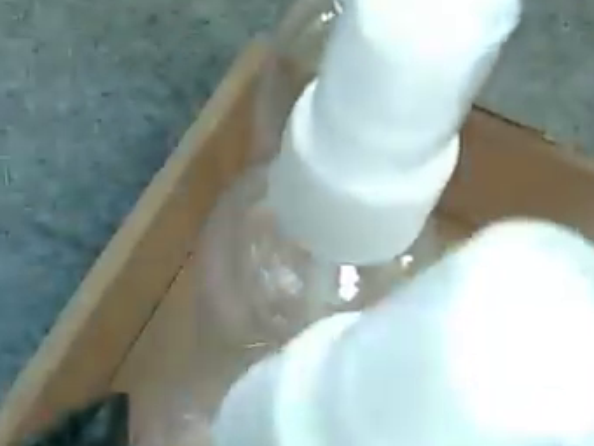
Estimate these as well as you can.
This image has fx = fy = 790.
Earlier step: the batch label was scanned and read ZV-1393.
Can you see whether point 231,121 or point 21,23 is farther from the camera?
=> Point 21,23 is farther.
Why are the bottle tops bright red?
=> They aren't red; the bottle tops are white.
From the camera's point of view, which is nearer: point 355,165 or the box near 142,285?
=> Point 355,165 is closer.
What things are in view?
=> Clear bottles with white tops in a brown open box on a grey surface, with a dark object at the lower left edge.
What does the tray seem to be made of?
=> Wood or cardboard
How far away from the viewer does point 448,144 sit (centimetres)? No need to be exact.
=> 10 cm, roughly.
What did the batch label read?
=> ZV-1393
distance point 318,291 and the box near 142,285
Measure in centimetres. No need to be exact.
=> Looks like 9 cm.
